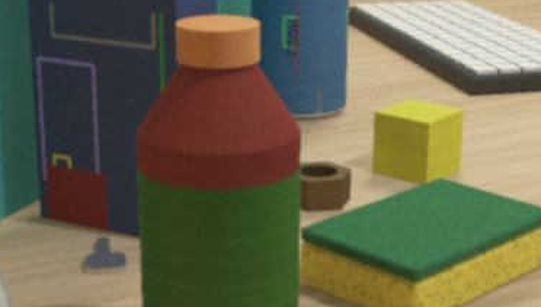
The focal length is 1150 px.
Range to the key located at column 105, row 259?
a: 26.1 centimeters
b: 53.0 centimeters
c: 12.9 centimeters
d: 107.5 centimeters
b
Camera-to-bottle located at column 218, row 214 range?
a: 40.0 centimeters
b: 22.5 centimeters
a
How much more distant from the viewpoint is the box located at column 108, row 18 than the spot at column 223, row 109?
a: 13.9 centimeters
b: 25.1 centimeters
a
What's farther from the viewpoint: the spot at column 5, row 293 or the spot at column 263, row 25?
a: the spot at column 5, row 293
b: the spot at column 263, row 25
b
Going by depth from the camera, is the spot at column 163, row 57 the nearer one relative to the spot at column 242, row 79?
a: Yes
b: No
b
